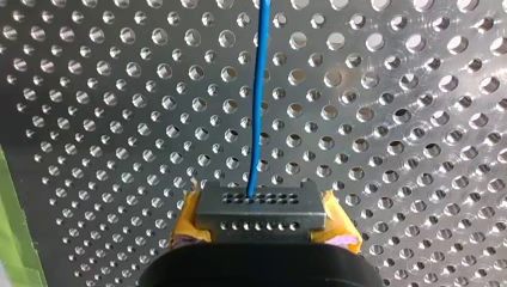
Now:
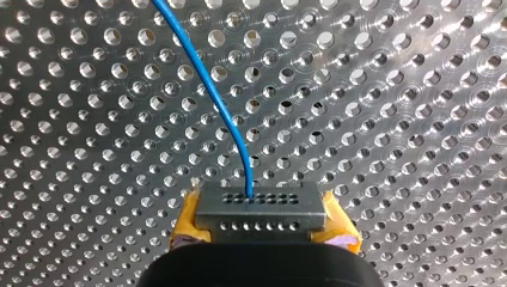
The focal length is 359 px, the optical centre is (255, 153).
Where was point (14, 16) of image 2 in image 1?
[305, 58]
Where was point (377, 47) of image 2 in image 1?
out of view
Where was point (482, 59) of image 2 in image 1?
out of view
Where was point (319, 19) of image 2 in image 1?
out of view
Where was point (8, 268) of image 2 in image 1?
out of view
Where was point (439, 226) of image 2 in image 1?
out of view
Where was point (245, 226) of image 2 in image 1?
moved
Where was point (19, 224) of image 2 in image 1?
hidden
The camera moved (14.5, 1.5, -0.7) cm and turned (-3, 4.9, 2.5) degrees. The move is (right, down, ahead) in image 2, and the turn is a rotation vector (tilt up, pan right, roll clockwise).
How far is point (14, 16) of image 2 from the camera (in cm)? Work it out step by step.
Same point in image 1: (305, 58)
Lens distortion: small
With the camera's turn undone = (305, 58) rotated by (3, -4.9, -2.5) degrees = (270, 37)
Shift in x = 270 - 14 = 256 px
Pixels from centre = 270 - 255 = 15 px
Depth = (focal length * move right - pixels from centre * move ahead) / shift = (359 * 14.5 - 15 * (-0.7)) / 256 = (5205.5 - (-10.5)) / 256 = 5216 / 256 = 20.4 cm
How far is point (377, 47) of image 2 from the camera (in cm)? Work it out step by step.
Same point in image 1: out of view, so can't triangulate
Estimated depth ≈ 19.6 cm
